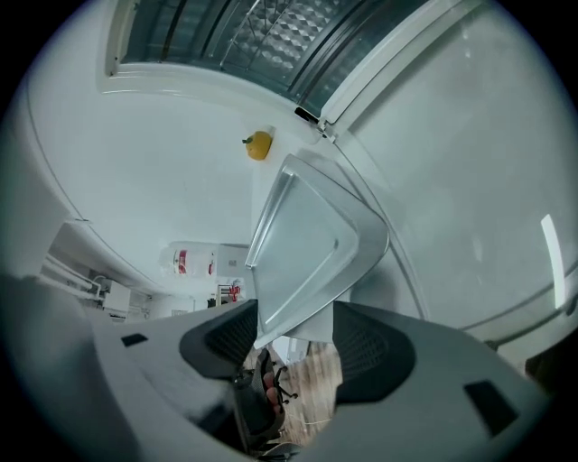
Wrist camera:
Relative to the camera, pixel (405,195) sits at a depth of 2.9 inches.
The real-world distance between pixel (190,212) and pixel (246,308) is approximately 34.5 inches.
The distance from the camera to pixel (246,308) is 3.1 inches.
Looking through the camera, pixel (302,261) is about 6.5 inches away.
For pixel (190,212) versus pixel (405,244), closer to the camera is pixel (405,244).
